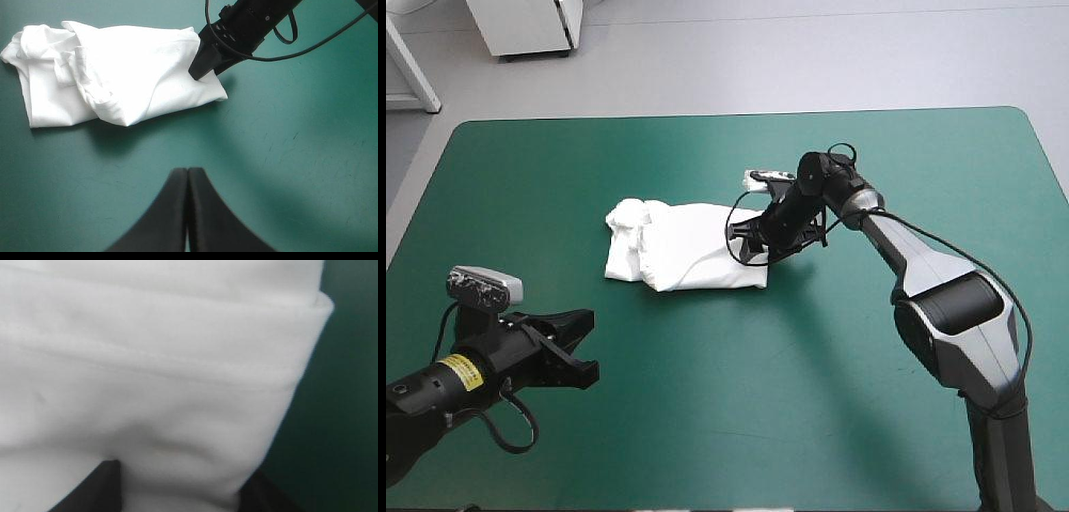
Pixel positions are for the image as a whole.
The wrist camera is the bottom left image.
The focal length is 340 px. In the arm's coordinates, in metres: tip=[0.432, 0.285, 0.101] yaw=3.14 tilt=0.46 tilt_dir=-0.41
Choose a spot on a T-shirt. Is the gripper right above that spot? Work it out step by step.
T-shirt: at (161, 351)
Where the gripper would land: (181, 481)
Offset right in the picture ≈ -0.007 m
Offset up in the picture ≈ 0.048 m
Picture right, in the arm's axes = (cos(yaw), sin(yaw)) = (cos(3.14), sin(3.14)) = (-1.000, 0.002)
Picture up, in the arm's axes = (-sin(yaw), cos(yaw)) = (-0.002, -1.000)
Move = offset right * picture right + offset up * picture up = -0.007 * (-1.000, 0.002) + 0.048 * (-0.002, -1.000) = (0.007, -0.048) m
Target = tip + move = (0.432, 0.285) + (0.007, -0.048) = (0.439, 0.237) m
Distance to move = sqrt(0.007^2 + (-0.048)^2) = 0.049 m
Lined up (within 0.02 m)? 0.049 >= 0.02, so no
